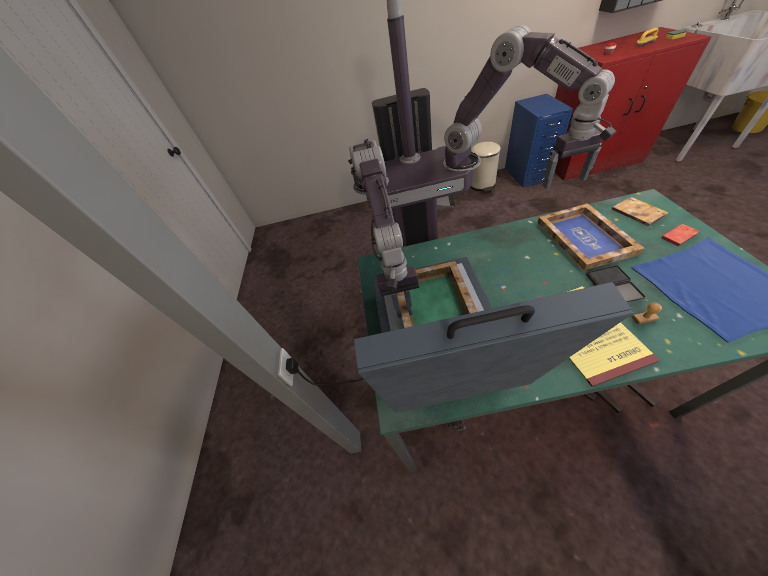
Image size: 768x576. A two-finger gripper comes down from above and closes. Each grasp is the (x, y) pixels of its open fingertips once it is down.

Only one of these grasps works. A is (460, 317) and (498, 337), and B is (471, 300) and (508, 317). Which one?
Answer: A

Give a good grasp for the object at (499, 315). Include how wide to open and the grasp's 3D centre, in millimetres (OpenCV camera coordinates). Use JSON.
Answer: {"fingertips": [[492, 349], [497, 301]], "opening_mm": 67, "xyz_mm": [144, 47, 369]}

